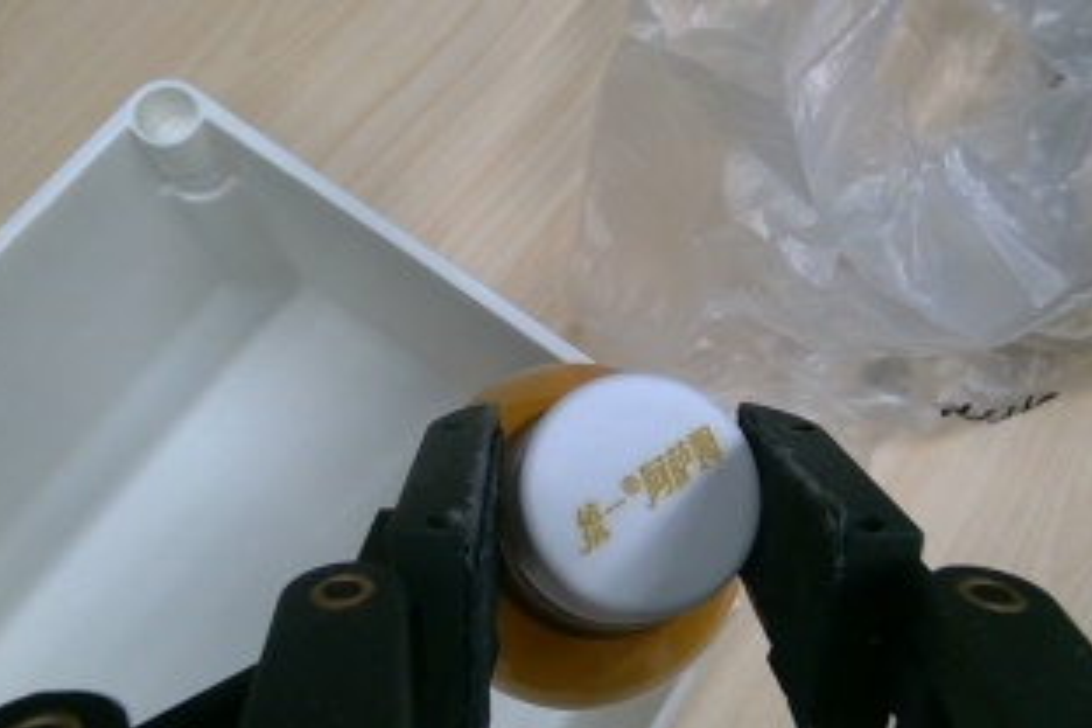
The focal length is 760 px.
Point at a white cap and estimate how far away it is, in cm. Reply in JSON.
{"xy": [631, 463], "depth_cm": 8.8}
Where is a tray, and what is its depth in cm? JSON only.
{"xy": [117, 442], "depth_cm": 24.7}
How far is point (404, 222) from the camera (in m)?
0.275
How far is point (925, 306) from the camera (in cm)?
21.4
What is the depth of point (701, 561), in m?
0.087
